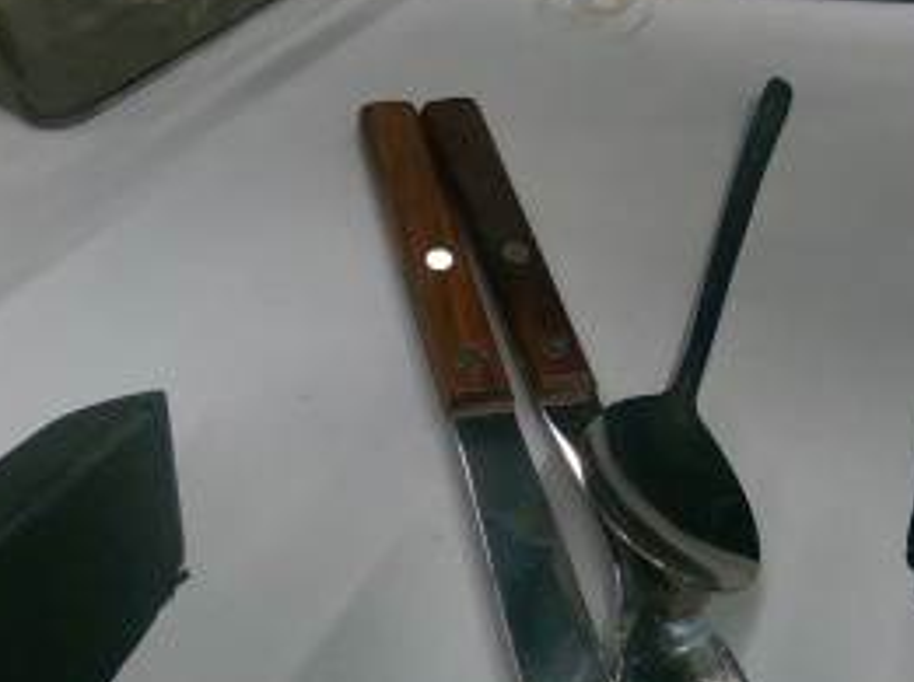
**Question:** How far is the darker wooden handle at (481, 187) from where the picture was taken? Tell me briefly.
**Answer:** The estimated depth of the darker wooden handle at (481, 187) from the camera is 182 mm.

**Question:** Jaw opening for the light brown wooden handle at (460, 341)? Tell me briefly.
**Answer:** For the light brown wooden handle at (460, 341), the width is 13 mm.

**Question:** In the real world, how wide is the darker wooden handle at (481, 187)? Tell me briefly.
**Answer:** The real-world width of the darker wooden handle at (481, 187) is close to 13 mm.

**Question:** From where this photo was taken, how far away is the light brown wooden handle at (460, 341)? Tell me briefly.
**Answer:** From the lens, the light brown wooden handle at (460, 341) is about 154 mm away.

